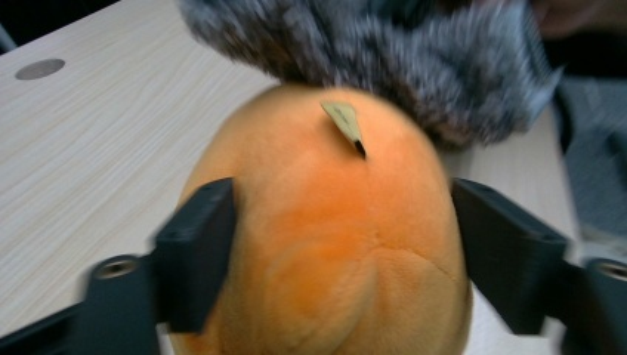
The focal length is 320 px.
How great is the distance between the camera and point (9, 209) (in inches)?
8.59

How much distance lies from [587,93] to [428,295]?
1.856m

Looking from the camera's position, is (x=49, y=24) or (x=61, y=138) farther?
(x=49, y=24)

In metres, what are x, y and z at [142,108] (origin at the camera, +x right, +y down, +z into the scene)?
(-0.158, -0.064, 0.295)

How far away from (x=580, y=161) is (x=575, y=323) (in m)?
1.436

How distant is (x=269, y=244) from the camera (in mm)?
79

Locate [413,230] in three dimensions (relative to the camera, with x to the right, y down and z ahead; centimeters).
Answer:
(2.4, 1.3, 7.8)

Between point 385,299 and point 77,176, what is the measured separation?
0.831ft

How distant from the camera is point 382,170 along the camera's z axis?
0.080 metres

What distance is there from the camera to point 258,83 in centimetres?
31.5

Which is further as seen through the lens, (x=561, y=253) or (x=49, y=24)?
(x=49, y=24)

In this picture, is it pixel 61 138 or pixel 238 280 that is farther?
pixel 61 138

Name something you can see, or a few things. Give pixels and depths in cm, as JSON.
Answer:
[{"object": "orange plush ball", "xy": [326, 237], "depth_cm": 7.6}]

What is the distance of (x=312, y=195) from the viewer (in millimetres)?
79

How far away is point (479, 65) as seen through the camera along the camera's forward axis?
11.1 centimetres

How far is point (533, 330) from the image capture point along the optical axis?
7.1 centimetres

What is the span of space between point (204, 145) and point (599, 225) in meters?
1.215

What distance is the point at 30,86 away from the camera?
335 mm
